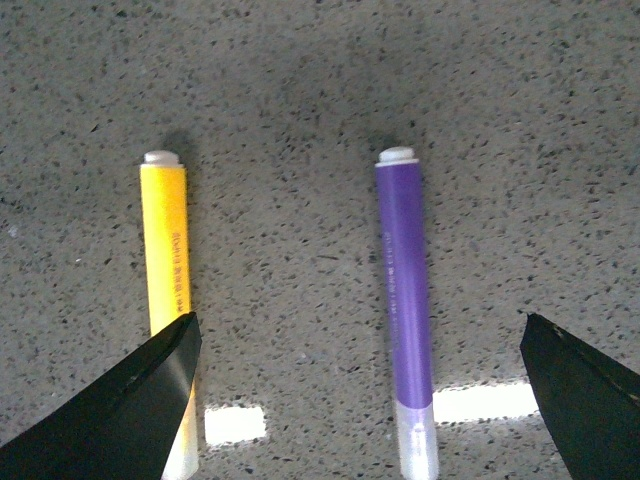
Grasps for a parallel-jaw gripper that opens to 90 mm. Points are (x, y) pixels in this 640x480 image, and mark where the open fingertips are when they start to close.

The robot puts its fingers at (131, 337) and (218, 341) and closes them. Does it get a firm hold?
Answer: No

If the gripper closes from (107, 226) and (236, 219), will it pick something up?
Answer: Yes

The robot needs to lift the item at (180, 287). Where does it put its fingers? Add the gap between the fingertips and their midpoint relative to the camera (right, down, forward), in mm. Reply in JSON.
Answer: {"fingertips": [[125, 238], [216, 240]], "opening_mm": 36, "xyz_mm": [-57, -3, 152]}

